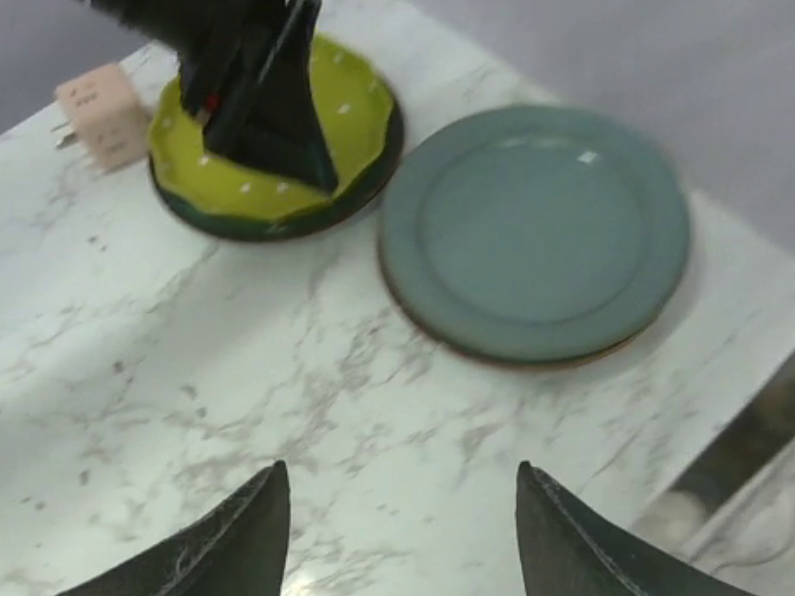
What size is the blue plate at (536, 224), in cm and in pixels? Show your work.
Actual size: about 21.7 cm
Opposite edges: (381, 235), (689, 235)
Size in the image = 689 - 381 = 308 px
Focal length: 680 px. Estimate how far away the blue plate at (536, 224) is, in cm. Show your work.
Distance from the camera = focal length * actual size / size in the image = 680 * 21.7 / 308 = 47.9 cm
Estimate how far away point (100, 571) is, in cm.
43.4
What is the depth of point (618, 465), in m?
0.44
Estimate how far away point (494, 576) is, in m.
0.41
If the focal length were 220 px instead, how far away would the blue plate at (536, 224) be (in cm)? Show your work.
Distance from the camera = focal length * actual size / size in the image = 220 * 21.7 / 308 = 15.5 cm
